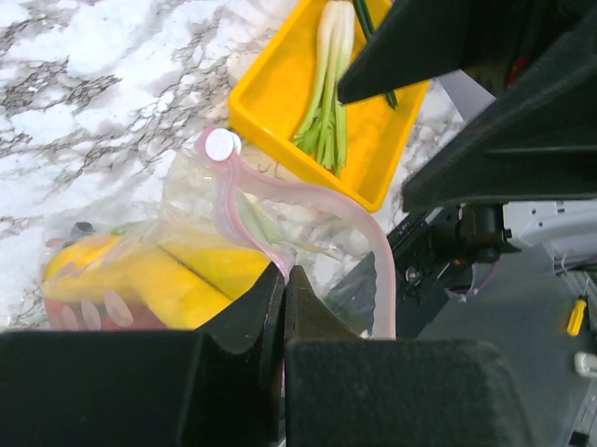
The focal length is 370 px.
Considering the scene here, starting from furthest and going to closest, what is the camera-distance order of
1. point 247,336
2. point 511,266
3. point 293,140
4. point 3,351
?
1. point 511,266
2. point 293,140
3. point 247,336
4. point 3,351

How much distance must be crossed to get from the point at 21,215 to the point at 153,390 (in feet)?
1.41

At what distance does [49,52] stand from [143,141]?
13.7 cm

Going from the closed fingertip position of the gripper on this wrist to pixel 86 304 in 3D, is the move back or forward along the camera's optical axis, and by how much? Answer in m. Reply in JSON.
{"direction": "forward", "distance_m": 0.103}

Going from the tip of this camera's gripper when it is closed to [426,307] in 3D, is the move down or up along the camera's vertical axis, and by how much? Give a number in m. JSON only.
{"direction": "down", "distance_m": 0.110}

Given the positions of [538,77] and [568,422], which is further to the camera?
[568,422]

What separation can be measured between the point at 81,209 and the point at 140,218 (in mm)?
59

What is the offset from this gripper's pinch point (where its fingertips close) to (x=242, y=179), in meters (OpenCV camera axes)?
(-0.022, -0.042, 0.026)

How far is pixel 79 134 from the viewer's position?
1.330ft

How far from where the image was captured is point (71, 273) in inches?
10.65

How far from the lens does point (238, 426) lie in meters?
0.06

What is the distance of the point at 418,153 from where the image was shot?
66.0cm

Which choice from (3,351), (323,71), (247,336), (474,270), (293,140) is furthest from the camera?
(474,270)

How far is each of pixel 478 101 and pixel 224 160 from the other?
28.60 inches

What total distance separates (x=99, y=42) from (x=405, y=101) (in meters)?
0.47

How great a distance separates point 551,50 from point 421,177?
5.7 centimetres

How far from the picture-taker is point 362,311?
527 mm

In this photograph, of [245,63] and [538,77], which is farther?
[245,63]

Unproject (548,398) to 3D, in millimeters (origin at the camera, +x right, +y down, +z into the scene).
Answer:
(463, 319, 677)

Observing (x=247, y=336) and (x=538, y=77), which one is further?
(x=538, y=77)

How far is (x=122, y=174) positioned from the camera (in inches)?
16.42

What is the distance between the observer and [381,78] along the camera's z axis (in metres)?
0.21

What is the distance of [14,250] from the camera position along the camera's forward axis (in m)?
0.35

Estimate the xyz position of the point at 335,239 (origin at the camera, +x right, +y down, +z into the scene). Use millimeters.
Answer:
(50, 17, 530)

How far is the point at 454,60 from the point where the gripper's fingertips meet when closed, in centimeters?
16.4

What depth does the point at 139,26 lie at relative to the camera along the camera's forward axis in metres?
0.47

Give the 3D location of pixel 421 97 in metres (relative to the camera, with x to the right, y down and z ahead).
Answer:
(0.200, -0.218, 0.604)
